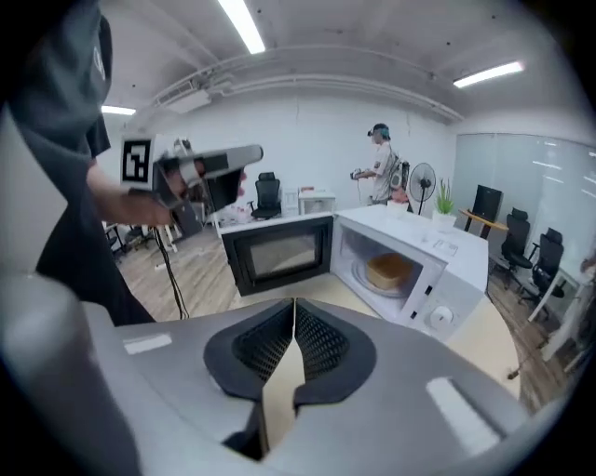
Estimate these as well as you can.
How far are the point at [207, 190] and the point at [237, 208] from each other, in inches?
121 in
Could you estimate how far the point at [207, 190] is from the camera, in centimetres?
17 cm
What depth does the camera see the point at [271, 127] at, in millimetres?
2553 mm
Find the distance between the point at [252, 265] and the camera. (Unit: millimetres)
438 mm
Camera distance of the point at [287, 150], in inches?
108 in
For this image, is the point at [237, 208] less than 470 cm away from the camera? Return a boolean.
true
